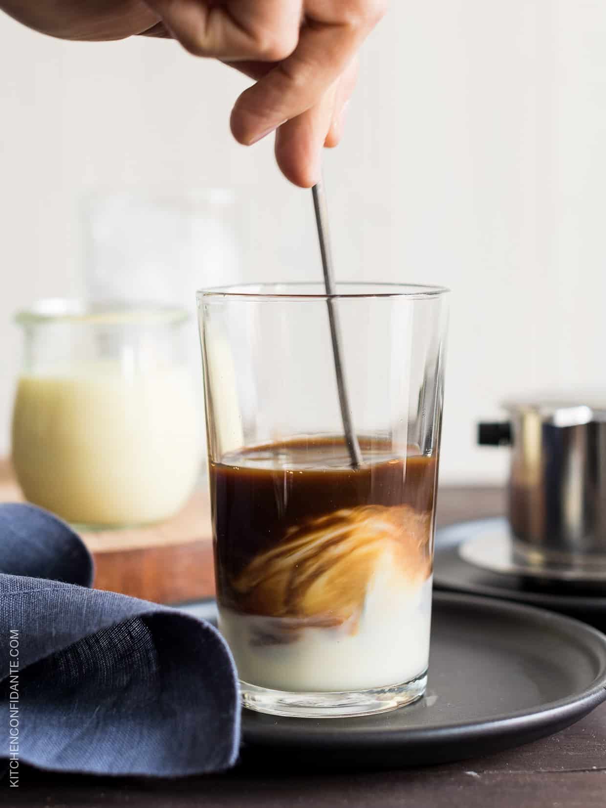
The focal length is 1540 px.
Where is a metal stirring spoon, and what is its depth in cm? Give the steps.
Position in the image: (333, 322)
Edges: (316, 184), (355, 468)
Size in the image = sqrt((355 - 316)^2 + (468 - 184)^2) = 287 px
Real size: about 7.7 cm
Distance from the camera = focal length * real size / size in the image = 1540 * 7.7 / 287 = 41.3 cm
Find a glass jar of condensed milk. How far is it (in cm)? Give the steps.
Position in the image: (106, 412)
Edges: (95, 302), (117, 527)
Size in the image = sqrt((117 - 95)^2 + (527 - 302)^2) = 226 px
Real size: about 9.3 cm
Distance from the camera = focal length * real size / size in the image = 1540 * 9.3 / 226 = 63.4 cm
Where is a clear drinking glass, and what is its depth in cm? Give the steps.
Position in the image: (308, 491)
Edges: (317, 284), (327, 713)
Size in the image = sqrt((327 - 317)^2 + (713 - 284)^2) = 429 px
Real size: about 11.6 cm
Distance from the camera = focal length * real size / size in the image = 1540 * 11.6 / 429 = 41.6 cm
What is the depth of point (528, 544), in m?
0.601
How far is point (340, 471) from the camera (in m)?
0.409
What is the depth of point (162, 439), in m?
0.634
